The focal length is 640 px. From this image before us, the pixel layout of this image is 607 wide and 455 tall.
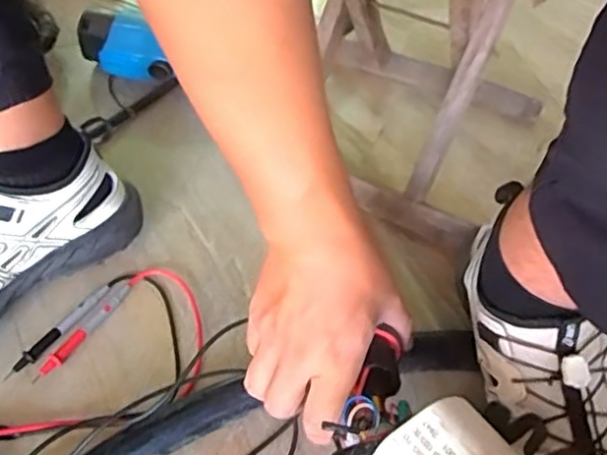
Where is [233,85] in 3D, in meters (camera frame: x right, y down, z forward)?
(-0.035, -0.070, 0.311)

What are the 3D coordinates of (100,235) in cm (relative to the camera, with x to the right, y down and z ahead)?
(-17.4, 0.7, 53.6)

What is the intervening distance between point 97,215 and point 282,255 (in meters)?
0.219

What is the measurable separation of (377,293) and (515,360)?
97 millimetres

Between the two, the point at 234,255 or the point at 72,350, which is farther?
the point at 234,255

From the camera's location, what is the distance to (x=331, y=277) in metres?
0.375

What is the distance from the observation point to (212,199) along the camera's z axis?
0.626 metres

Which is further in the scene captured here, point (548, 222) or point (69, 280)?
point (69, 280)

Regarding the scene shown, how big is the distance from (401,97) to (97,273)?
399 millimetres

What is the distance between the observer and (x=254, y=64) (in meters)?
0.293

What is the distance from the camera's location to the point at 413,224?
0.595 metres

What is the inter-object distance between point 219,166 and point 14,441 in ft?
1.066

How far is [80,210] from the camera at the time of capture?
51.2cm

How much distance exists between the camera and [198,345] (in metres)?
0.516

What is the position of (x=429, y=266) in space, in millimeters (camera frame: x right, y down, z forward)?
(113, 36, 583)

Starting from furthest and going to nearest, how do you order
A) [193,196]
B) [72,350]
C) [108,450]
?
[193,196]
[72,350]
[108,450]

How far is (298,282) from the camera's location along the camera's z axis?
0.381m

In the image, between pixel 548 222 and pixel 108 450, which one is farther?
pixel 108 450

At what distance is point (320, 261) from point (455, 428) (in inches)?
4.56

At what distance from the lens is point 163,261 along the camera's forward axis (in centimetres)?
57.2

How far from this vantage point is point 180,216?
611 millimetres

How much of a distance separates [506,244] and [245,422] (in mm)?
228

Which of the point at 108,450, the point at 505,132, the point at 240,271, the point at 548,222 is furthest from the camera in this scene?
the point at 505,132
